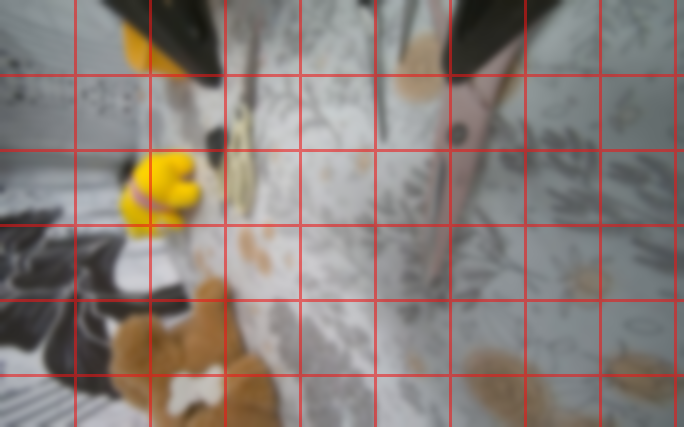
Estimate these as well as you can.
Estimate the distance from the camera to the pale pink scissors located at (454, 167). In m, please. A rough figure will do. about 0.13 m
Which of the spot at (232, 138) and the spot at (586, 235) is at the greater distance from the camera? the spot at (232, 138)
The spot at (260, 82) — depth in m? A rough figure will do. about 0.27 m
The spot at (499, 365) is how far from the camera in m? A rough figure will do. about 0.13 m
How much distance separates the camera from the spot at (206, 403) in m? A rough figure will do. about 0.26 m
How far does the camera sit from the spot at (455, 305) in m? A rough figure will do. about 0.15 m
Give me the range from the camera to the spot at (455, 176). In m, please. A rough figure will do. about 0.13 m
